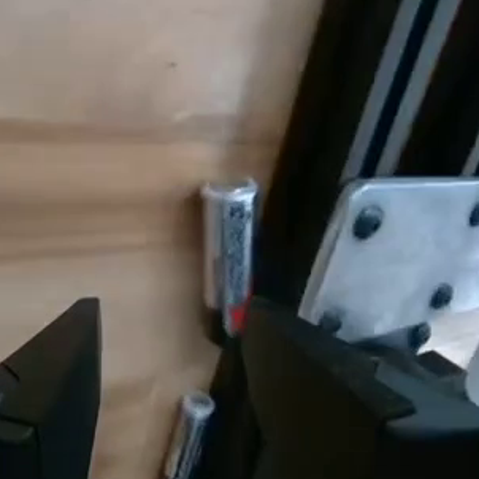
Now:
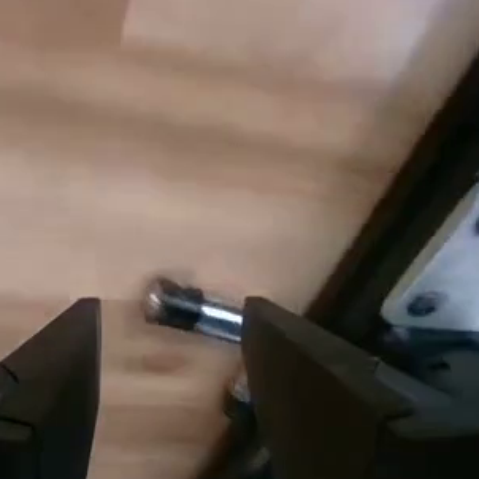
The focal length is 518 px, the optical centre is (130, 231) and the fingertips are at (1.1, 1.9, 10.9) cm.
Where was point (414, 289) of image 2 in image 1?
[319, 306]
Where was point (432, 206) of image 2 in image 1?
[310, 221]
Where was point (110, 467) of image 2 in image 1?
out of view
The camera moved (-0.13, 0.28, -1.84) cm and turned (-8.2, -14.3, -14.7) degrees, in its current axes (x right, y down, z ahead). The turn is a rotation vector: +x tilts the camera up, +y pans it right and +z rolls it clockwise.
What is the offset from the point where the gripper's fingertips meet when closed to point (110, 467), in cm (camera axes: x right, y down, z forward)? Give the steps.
Match in image 1: out of view, so can't triangulate
Estimated depth ~ 22.3 cm
Right of the camera = (x - centre x) * depth / focal length = (110 - 130) * 22.3 / 518 = -0.9 cm
Down from the camera = (y - centre y) * depth / focal length = (467 - 231) * 22.3 / 518 = 10.2 cm
From the fingertips = (right, down, depth) - fingertips = (-0.9, 10.2, 22.3) - (1.1, 1.9, 10.9) = (-2.0, 8.3, 11.4) cm
Between the fingers? no
